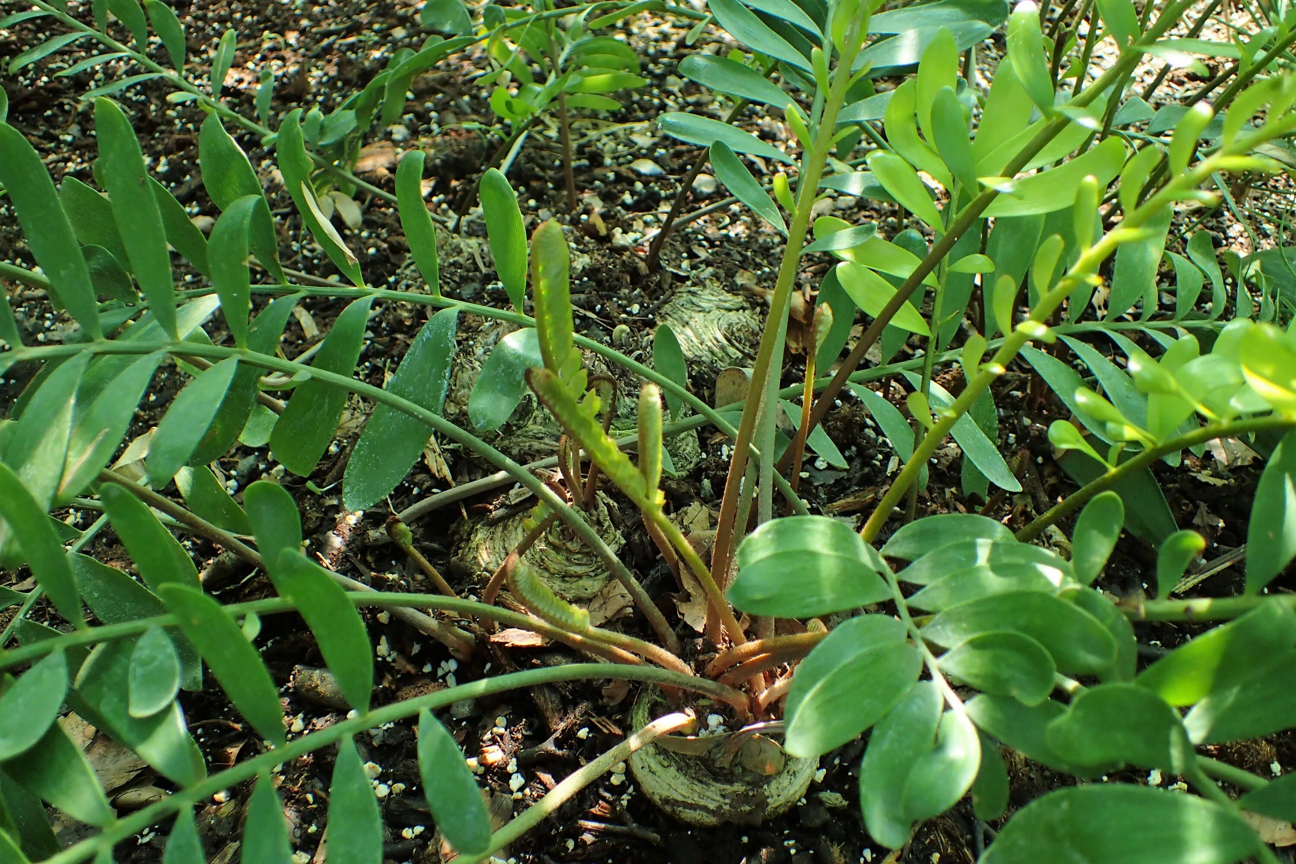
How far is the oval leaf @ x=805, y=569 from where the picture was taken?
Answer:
Close to 21.3 in.
